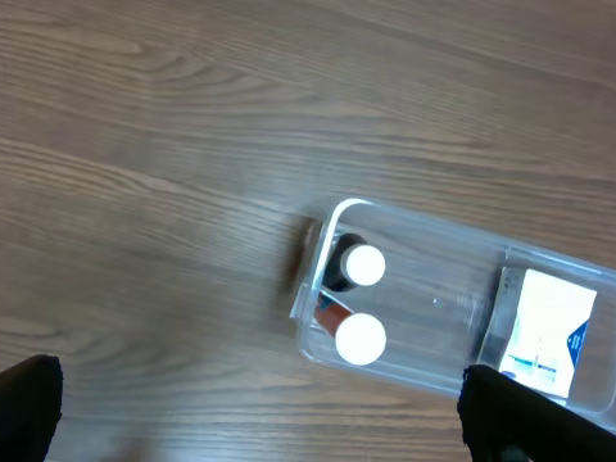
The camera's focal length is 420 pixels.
Right now, the container located at (430, 299) is 383 millimetres from the gripper tips.
